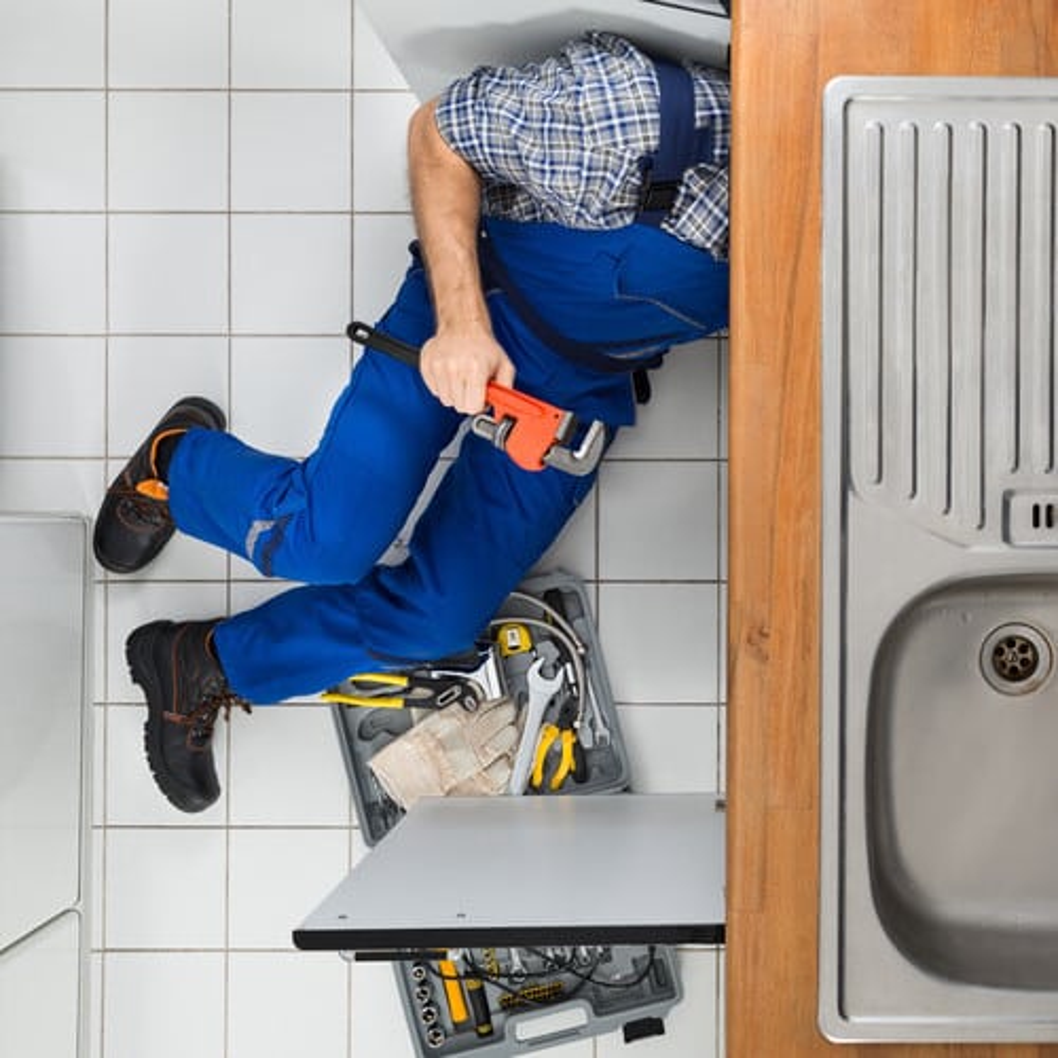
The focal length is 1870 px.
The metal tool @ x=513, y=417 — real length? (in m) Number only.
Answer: 0.38
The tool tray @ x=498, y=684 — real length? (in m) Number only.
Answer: 0.47
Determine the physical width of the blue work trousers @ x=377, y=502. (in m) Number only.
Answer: 0.46
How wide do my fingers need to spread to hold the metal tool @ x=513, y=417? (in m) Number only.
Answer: 0.08
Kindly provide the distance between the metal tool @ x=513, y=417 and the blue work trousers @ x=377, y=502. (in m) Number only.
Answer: 0.38
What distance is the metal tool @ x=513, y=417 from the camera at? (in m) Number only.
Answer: 2.54
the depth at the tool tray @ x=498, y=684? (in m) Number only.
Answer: 3.08
